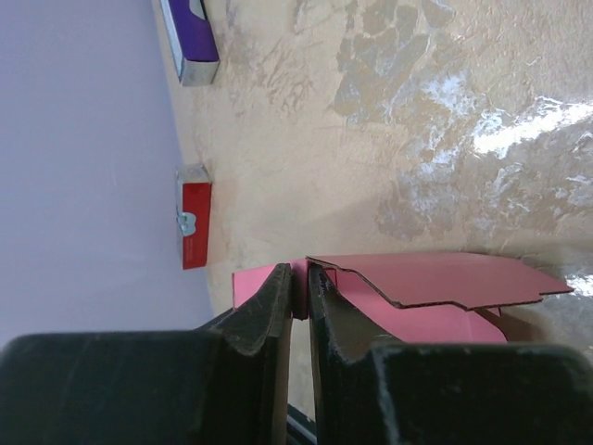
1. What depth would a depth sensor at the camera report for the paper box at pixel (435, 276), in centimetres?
The depth is 13 cm.
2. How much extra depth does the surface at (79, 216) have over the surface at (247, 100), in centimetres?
24 cm behind.
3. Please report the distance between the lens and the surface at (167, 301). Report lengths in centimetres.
That's 65 cm.
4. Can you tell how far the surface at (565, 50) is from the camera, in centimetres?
The depth is 13 cm.
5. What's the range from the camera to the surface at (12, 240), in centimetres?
56 cm from the camera.
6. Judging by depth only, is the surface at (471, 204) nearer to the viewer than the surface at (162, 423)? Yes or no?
no
